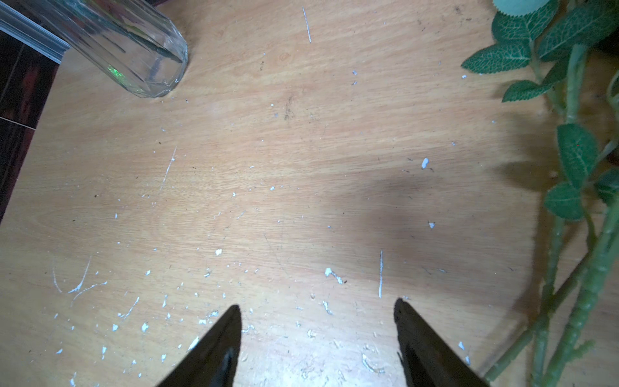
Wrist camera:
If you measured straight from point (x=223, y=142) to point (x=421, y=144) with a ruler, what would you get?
around 8.2 inches
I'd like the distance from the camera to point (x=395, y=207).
around 6.7 inches
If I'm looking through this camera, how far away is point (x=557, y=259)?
around 5.1 inches
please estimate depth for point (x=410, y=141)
around 7.1 inches
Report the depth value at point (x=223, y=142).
around 10.0 inches
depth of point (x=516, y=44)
around 6.3 inches
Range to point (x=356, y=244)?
around 6.9 inches
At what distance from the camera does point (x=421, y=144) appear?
around 6.9 inches
